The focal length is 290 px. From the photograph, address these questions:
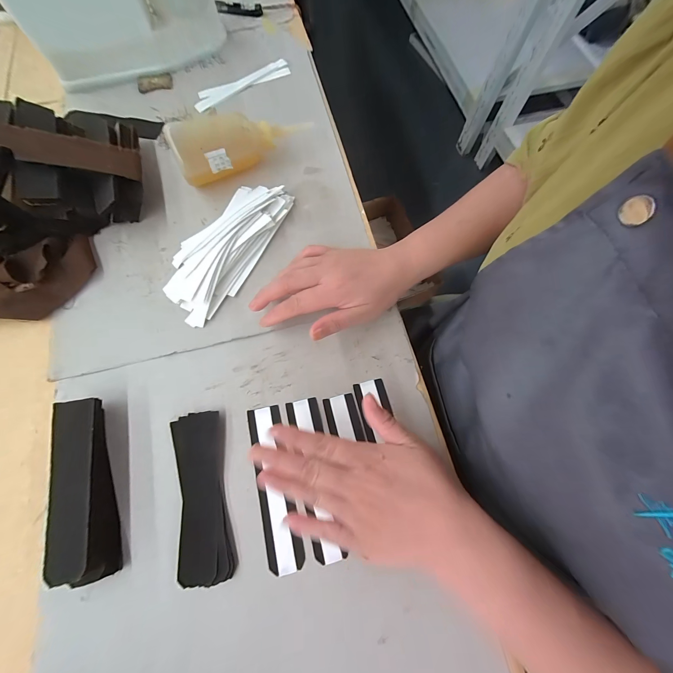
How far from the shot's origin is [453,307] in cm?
39.8

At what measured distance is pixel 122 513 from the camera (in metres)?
0.261

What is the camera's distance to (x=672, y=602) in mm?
133

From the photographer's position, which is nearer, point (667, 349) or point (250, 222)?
point (667, 349)

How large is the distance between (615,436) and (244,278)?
0.334 metres

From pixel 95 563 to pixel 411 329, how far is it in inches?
16.81

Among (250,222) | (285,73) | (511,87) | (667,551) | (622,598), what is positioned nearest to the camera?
(667,551)

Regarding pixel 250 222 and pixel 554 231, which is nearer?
pixel 554 231

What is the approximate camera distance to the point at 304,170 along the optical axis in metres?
0.378

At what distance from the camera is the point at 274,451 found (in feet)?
0.745

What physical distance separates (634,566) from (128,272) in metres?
0.478

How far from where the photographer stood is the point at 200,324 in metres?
0.314

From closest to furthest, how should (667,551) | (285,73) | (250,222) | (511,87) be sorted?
(667,551), (250,222), (285,73), (511,87)

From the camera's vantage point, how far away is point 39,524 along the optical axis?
258 millimetres

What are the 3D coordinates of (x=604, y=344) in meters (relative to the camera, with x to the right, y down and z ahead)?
(0.155, 0.005, 0.166)

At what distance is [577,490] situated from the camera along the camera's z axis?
16.9 cm

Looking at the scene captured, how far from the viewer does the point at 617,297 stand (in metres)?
0.162

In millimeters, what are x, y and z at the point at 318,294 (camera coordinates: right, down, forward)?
(-17, -41, 278)

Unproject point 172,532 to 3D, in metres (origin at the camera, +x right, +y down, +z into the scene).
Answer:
(-0.145, 0.172, 0.253)

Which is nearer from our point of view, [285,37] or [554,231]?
[554,231]

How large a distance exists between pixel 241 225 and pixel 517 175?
0.309 meters

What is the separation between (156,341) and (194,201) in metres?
0.186

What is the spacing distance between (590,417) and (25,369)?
486 millimetres
